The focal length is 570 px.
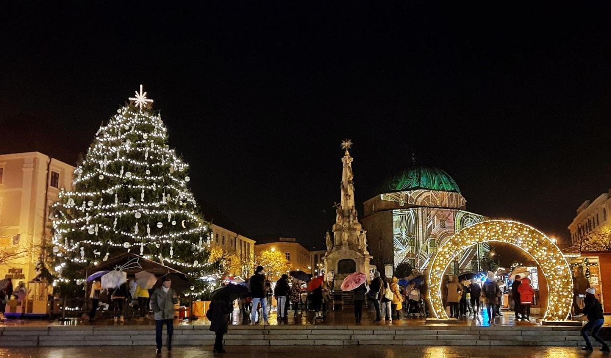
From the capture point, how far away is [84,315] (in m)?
21.6

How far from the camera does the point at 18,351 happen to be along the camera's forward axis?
14383mm

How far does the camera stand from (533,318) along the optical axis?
863 inches

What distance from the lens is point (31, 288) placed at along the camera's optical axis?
35906mm

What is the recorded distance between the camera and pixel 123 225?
79.3ft

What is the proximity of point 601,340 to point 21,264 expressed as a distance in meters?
35.0

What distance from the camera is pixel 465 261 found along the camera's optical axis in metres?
79.9

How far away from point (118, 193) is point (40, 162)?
1814cm

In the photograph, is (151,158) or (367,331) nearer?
(367,331)

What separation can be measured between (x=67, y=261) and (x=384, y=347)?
1497 cm

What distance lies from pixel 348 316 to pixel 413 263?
2250 inches

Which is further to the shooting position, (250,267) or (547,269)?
(250,267)

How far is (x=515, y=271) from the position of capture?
3139 centimetres

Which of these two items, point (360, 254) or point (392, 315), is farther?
point (360, 254)

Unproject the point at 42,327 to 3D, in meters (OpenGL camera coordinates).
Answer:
(-7.75, -4.37, -16.72)

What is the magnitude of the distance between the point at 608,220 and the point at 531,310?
36.0 metres

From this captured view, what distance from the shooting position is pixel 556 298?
1836cm

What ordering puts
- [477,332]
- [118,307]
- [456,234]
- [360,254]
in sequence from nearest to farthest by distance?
[477,332], [456,234], [118,307], [360,254]

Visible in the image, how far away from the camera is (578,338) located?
15836mm

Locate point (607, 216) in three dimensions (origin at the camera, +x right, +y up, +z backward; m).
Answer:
(30.38, -3.75, -57.00)

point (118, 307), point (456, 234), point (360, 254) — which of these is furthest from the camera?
point (360, 254)

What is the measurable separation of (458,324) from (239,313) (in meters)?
12.2

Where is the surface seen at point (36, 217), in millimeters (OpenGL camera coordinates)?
(-18203, -2589, -38406)
